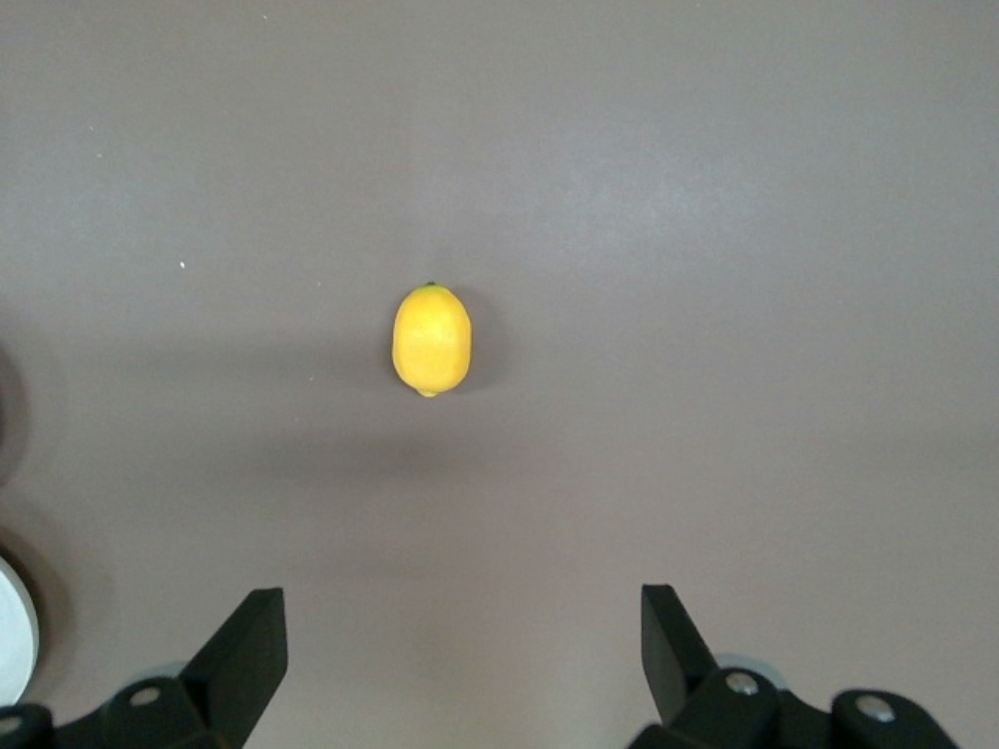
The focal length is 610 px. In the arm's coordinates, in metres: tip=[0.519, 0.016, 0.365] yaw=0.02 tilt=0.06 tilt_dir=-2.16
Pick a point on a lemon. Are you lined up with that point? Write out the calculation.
Lemon: pixel (431, 336)
Spot straight below the gripper: (501, 375)
Error right in the image ~ -0.050 m
Error up in the image ~ 0.040 m
Image right, in the arm's axes = (cos(yaw), sin(yaw)) = (cos(0.02), sin(0.02)) = (1.000, 0.020)
Image up, in the arm's axes = (-sin(yaw), cos(yaw)) = (-0.020, 1.000)
Move = error right * image right + error up * image up = -0.050 * (1.000, 0.020) + 0.040 * (-0.020, 1.000) = (-0.051, 0.039) m
Target = tip + move = (0.519, 0.016) + (-0.051, 0.039) = (0.468, 0.055) m
Length of the move = sqrt((-0.051)**2 + 0.039**2) = 0.064 m
Lined up (within 0.02 m)? 0.064 >= 0.02, so no
